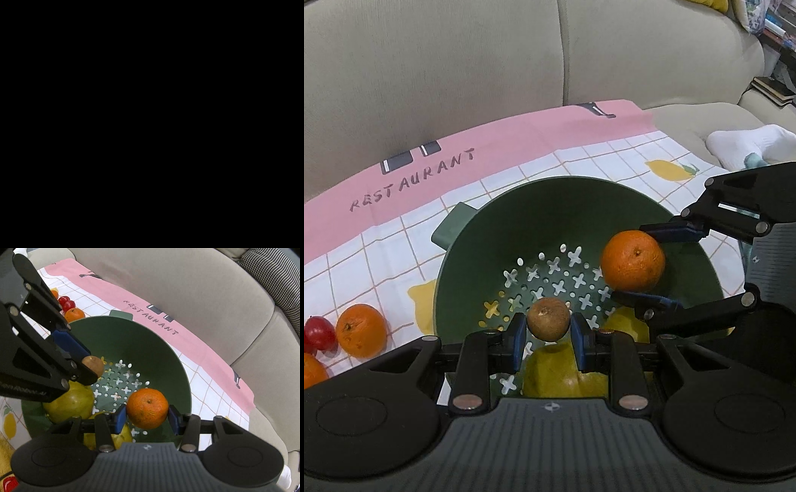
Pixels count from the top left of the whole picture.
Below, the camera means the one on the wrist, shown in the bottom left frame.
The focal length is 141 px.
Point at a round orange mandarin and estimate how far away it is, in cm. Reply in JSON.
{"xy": [148, 407], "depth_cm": 12.8}
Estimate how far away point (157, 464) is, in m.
0.045
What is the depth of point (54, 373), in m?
0.068
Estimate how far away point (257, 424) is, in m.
0.337
